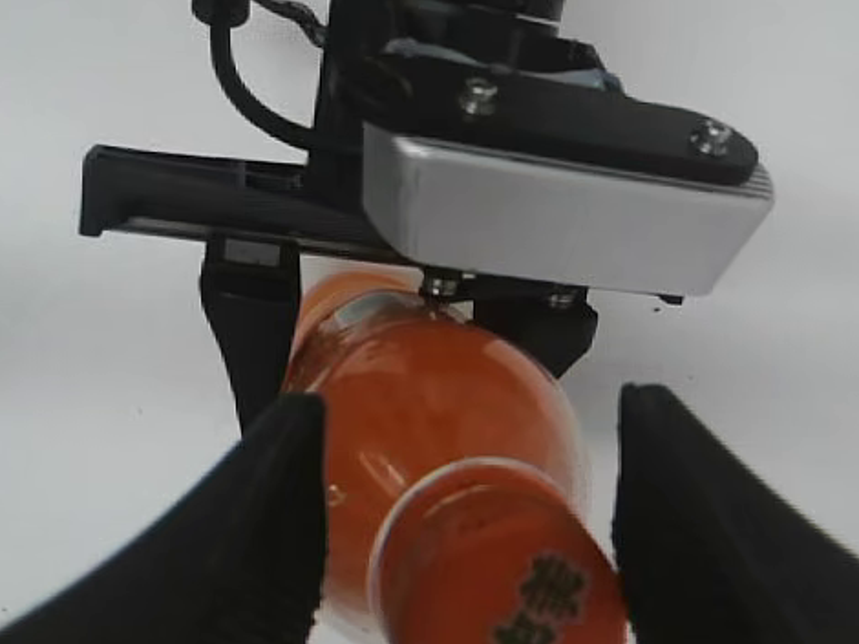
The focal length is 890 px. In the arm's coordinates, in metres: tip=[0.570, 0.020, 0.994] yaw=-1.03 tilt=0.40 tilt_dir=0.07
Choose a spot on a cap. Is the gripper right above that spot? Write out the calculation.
Cap: pixel (525, 641)
Where the gripper would land: (474, 460)
Error right in the picture ≈ 0.003 m
Error up in the picture ≈ -0.018 m
Picture right, in the arm's axes = (cos(yaw), sin(yaw)) = (cos(-1.03), sin(-1.03)) = (0.515, -0.857)
Picture up, in the arm's axes = (-sin(yaw), cos(yaw)) = (0.857, 0.515)
Move = error right * picture right + error up * picture up = 0.003 * (0.515, -0.857) + (-0.018) * (0.857, 0.515) = (-0.014, -0.012) m
Goal = tip + move = (0.570, 0.020) + (-0.014, -0.012) = (0.556, 0.008) m
Length of the move = sqrt((-0.014)^2 + (-0.012)^2) = 0.018 m
Lined up (within 0.02 m)? 0.018 < 0.02, so yes
